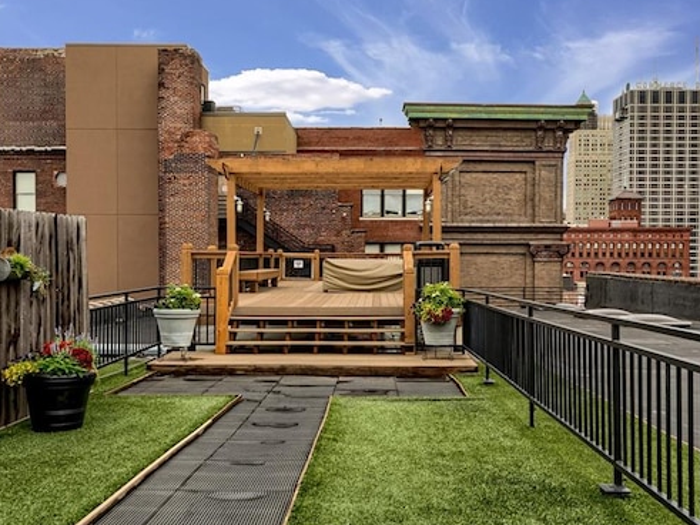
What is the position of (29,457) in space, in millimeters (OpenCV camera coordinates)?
(-2740, 1662, 5726)

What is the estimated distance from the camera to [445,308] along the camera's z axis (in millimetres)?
10172

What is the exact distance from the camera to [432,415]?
288 inches

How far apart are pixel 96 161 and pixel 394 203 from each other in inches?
515

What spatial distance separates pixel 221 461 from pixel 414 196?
2578 centimetres

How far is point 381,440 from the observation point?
20.5 feet

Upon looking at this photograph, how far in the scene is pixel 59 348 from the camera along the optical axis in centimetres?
682

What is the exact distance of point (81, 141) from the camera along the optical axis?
27.6m

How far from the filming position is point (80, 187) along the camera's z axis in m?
27.7

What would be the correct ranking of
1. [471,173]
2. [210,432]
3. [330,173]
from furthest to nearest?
[471,173], [330,173], [210,432]

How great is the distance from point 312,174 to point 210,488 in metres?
9.88

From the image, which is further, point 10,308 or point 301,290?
point 301,290

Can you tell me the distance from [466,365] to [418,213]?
68.3 ft

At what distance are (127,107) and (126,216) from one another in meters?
4.50

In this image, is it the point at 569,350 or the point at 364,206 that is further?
the point at 364,206

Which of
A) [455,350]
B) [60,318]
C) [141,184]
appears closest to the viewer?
[60,318]

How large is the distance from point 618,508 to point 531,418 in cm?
237

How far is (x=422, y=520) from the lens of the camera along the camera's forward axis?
14.0 ft

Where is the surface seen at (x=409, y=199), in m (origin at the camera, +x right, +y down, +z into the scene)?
(2.80, -2.96, 30.68)

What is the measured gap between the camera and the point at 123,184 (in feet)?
90.2

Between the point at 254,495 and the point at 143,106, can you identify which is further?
the point at 143,106

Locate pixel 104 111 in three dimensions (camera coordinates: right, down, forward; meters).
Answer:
(-10.22, -6.28, 27.58)

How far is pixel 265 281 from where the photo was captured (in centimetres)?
1739
